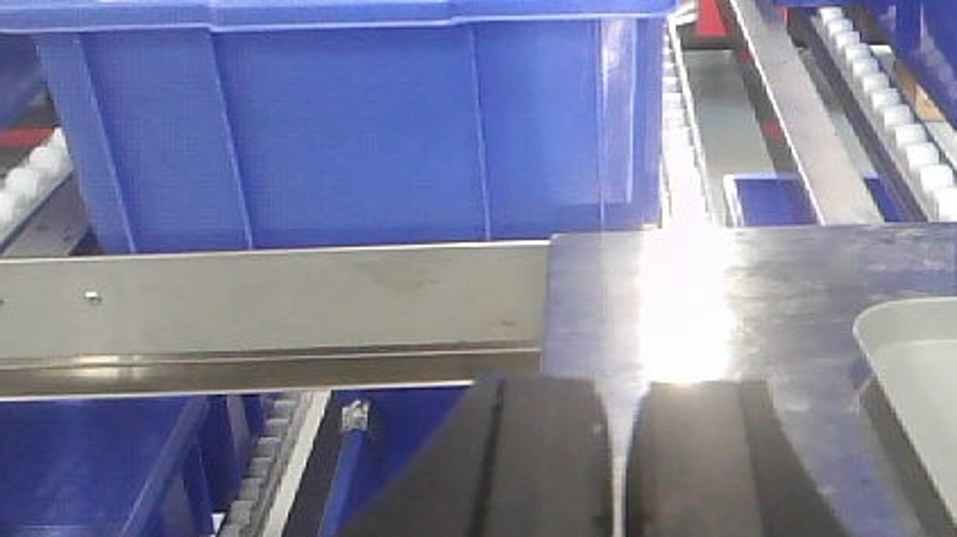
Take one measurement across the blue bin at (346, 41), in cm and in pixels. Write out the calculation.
Real size ~ 31.8 cm
Opposite edges: (41, 52), (660, 31)
Size in the image = sqrt((660 - 41)**2 + (52 - 31)**2) = 619 px
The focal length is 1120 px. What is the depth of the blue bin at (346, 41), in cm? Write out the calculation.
Depth = focal length * real size / size in the image = 1120 * 31.8 / 619 = 57.5 cm
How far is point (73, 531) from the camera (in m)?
1.184
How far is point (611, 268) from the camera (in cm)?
56.8
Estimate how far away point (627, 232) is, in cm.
61.4
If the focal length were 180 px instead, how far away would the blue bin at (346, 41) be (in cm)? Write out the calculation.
Depth = focal length * real size / size in the image = 180 * 31.8 / 619 = 9.2 cm
